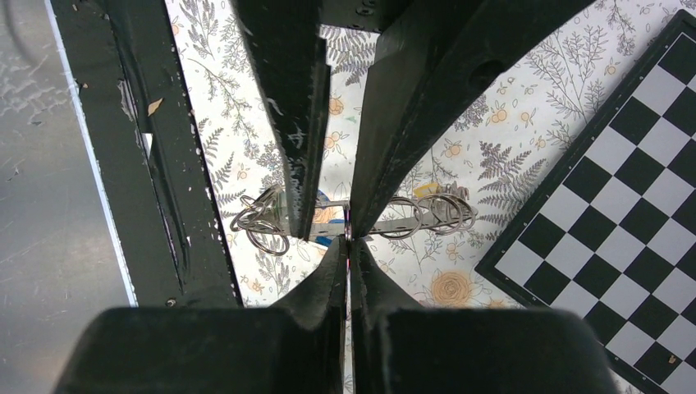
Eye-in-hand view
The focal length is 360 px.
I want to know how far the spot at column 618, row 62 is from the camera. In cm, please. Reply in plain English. The camera is 36.0 cm from the spot at column 618, row 62.
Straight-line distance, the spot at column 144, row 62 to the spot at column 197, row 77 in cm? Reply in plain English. I get 6.1 cm.
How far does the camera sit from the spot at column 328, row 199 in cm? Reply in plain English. 39.3 cm from the camera.
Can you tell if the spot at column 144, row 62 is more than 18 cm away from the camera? yes
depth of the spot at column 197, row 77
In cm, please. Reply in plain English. It's 38.8 cm away.
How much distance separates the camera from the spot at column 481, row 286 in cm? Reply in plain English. Close to 39.1 cm.
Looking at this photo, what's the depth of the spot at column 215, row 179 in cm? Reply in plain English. It's roughly 39.8 cm from the lens.
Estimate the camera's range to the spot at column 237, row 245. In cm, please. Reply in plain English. The depth is 40.3 cm.
